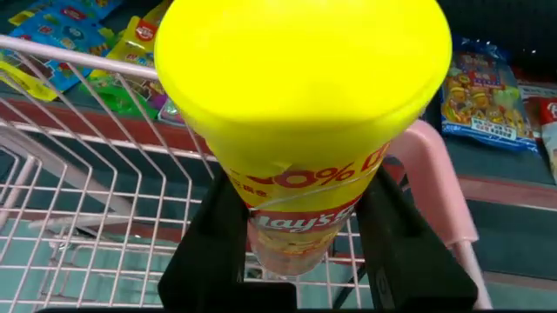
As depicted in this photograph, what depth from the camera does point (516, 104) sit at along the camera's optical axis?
0.466 meters

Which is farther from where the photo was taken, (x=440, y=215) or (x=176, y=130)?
(x=176, y=130)

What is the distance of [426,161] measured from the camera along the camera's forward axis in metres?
0.169

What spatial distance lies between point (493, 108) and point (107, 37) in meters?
0.632

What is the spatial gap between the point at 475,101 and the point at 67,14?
672 mm

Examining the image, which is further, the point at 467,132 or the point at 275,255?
the point at 467,132

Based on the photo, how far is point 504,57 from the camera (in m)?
0.530

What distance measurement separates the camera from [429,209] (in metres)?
0.164

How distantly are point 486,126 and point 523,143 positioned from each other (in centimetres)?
6.2

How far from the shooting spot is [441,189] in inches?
6.18

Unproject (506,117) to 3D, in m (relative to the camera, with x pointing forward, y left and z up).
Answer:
(0.445, -0.360, 0.069)

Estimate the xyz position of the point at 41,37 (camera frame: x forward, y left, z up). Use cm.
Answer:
(41.5, 35.3, 18.4)

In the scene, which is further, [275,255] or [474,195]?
[474,195]

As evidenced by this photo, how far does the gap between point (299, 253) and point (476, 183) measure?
1.407 ft

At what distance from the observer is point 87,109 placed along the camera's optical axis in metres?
0.384

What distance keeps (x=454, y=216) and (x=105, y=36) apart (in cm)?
53.3

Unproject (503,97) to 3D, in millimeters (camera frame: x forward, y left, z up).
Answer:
(468, -374, 106)

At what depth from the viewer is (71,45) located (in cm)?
42.5

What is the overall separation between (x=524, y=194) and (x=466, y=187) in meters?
0.096

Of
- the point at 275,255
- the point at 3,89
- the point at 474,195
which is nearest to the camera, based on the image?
the point at 275,255

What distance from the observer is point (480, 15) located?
0.505 m

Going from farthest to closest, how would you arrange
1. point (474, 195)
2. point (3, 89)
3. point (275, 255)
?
point (474, 195) → point (3, 89) → point (275, 255)

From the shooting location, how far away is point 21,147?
0.925 feet
